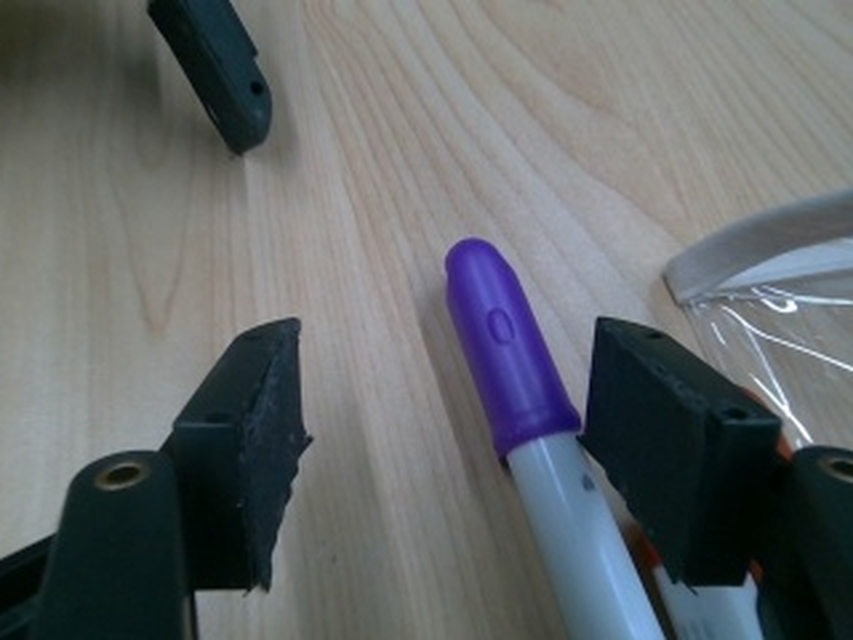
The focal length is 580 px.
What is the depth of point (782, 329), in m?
0.135
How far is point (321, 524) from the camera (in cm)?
11.0
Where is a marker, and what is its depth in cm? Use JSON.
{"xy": [531, 414], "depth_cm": 10.7}
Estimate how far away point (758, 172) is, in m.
0.161
